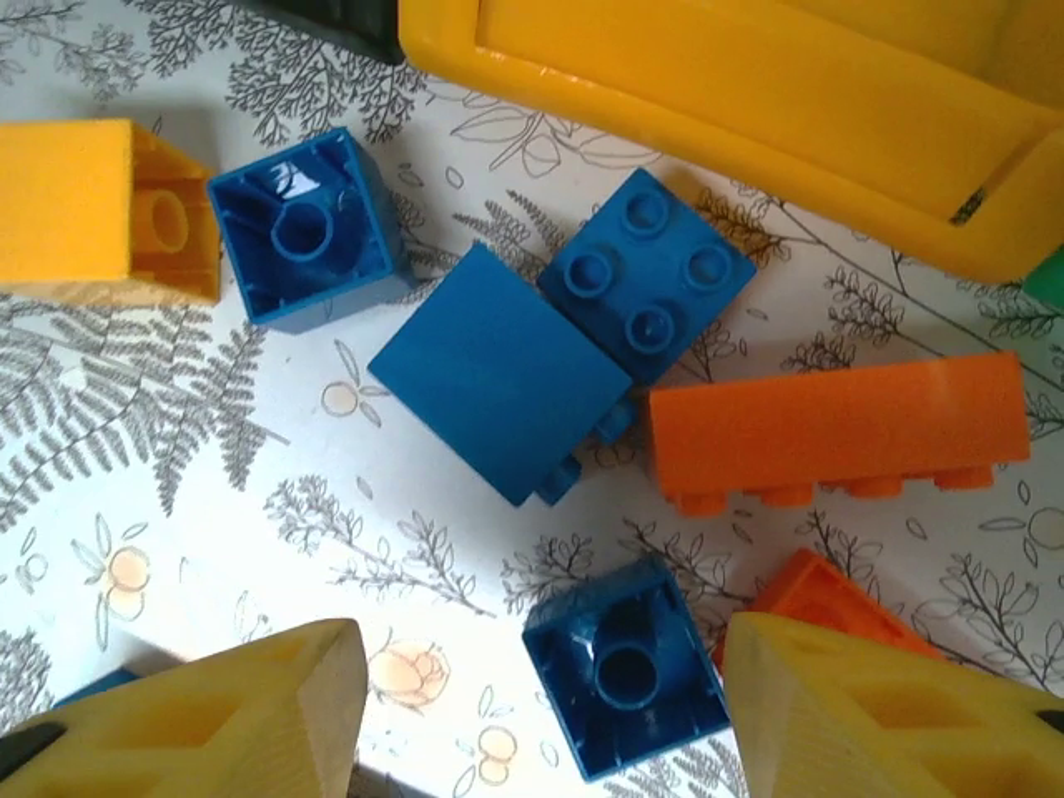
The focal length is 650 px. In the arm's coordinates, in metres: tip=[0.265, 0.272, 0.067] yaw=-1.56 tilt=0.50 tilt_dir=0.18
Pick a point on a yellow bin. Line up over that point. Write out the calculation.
Yellow bin: at (715, 100)
Spot straight below the gripper: (563, 568)
Error right in the picture ≈ 0.029 m
Error up in the picture ≈ 0.087 m
Picture right, in the arm's axes = (cos(yaw), sin(yaw)) = (cos(-1.56), sin(-1.56)) = (0.011, -1.000)
Picture up, in the arm's axes = (-sin(yaw), cos(yaw)) = (1.000, 0.011)
Move = error right × picture right + error up × picture up = 0.029 × (0.011, -1.000) + 0.087 × (1.000, 0.011) = (0.087, -0.028) m
Target = tip + move = (0.265, 0.272) + (0.087, -0.028) = (0.352, 0.244) m
Distance to move = √(0.087² + (-0.028)²) = 0.091 m
Lined up before moving (within 0.02 m)? 0.091 ≥ 0.02, so no
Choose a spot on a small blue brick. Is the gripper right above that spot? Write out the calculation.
Small blue brick: at (624, 667)
Spot straight below the gripper: (563, 568)
Error right in the picture ≈ 0.012 m
Error up in the picture ≈ -0.015 m
Picture right, in the arm's axes = (cos(yaw), sin(yaw)) = (cos(-1.56), sin(-1.56)) = (0.011, -1.000)
Picture up, in the arm's axes = (-sin(yaw), cos(yaw)) = (1.000, 0.011)
Move = error right × picture right + error up × picture up = 0.012 × (0.011, -1.000) + (-0.015) × (1.000, 0.011) = (-0.015, -0.012) m
Target = tip + move = (0.265, 0.272) + (-0.015, -0.012) = (0.250, 0.260) m
Distance to move = √((-0.015)² + (-0.012)²) = 0.019 m
Lined up (within 0.02 m)? 0.019 < 0.02, so yes
